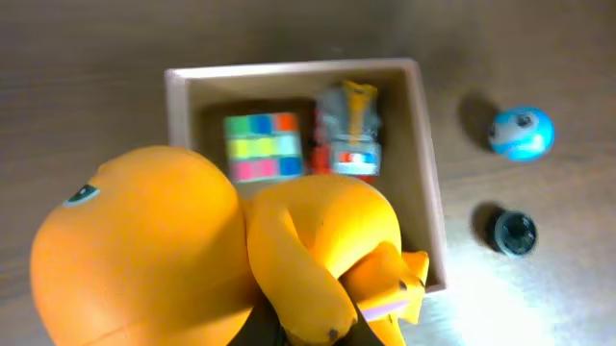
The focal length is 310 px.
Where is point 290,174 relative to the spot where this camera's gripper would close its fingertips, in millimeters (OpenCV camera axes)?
(-16, -33, 173)

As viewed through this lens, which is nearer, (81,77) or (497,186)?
(81,77)

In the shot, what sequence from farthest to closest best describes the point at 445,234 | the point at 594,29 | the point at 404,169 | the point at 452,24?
the point at 594,29 > the point at 452,24 > the point at 445,234 > the point at 404,169

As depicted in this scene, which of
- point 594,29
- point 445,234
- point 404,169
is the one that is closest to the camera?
point 404,169

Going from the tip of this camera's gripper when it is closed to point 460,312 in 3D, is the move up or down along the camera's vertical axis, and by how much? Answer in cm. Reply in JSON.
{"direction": "down", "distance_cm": 12.2}

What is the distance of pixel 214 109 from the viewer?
0.983 ft

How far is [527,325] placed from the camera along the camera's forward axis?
0.362 metres

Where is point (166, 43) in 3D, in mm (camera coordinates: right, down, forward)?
(-147, -134, 318)

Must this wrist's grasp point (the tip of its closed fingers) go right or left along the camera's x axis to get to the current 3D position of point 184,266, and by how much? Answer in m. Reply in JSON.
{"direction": "left", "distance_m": 0.036}

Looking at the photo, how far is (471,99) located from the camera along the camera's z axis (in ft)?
1.242

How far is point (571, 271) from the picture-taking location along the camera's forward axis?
381mm

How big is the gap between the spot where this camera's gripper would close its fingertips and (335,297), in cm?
2.6

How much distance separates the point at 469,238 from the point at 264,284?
0.342 meters

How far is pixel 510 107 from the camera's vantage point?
0.388 m

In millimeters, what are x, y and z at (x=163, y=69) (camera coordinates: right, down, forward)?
(-148, -106, 314)

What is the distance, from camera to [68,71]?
0.298m

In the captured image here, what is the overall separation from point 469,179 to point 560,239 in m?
0.145

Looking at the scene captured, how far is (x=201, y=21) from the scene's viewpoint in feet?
1.072

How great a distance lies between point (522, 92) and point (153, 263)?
0.457 m

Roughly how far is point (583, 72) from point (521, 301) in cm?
31.6

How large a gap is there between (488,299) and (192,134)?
14.27 inches

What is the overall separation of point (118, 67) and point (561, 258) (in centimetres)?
54.6

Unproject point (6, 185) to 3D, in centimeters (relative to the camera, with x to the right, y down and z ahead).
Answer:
(-27.3, 1.1, 27.9)

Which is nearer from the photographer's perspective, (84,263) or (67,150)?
(84,263)

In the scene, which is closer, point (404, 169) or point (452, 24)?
point (404, 169)

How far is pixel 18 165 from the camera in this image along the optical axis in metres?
0.282

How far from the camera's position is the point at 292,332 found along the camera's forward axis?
0.066 metres
